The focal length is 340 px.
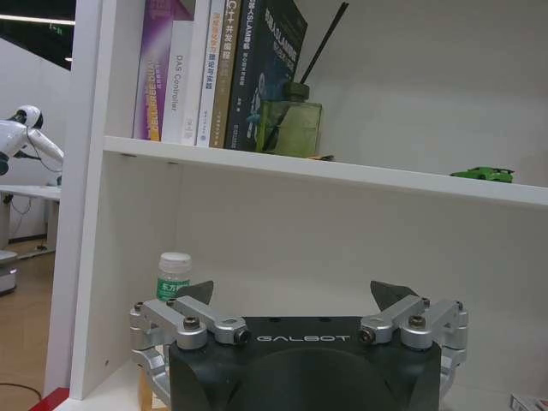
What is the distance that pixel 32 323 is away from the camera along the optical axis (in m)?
2.11

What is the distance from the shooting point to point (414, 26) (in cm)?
57.5

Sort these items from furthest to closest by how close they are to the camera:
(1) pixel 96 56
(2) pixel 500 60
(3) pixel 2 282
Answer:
(3) pixel 2 282
(1) pixel 96 56
(2) pixel 500 60

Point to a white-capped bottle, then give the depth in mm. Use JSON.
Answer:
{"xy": [173, 276], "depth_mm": 432}

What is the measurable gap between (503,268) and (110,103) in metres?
0.67

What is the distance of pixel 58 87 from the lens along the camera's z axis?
409.1 centimetres

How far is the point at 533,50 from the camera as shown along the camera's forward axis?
551 mm

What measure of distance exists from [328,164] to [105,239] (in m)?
0.31

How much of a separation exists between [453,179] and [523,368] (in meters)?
0.45

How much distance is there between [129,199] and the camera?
1.591 ft

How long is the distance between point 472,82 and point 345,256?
0.37 metres

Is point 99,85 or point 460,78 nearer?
point 99,85

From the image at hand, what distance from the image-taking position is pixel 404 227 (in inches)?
23.44

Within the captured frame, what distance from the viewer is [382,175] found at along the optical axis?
1.202 ft

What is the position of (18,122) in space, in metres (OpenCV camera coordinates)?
(-1.922, -0.652, 2.504)

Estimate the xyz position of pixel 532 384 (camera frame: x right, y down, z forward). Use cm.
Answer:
(44.9, 30.5, 57.9)

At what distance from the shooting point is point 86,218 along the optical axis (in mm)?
421

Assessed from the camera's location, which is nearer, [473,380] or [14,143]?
[473,380]

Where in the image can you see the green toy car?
(484, 174)
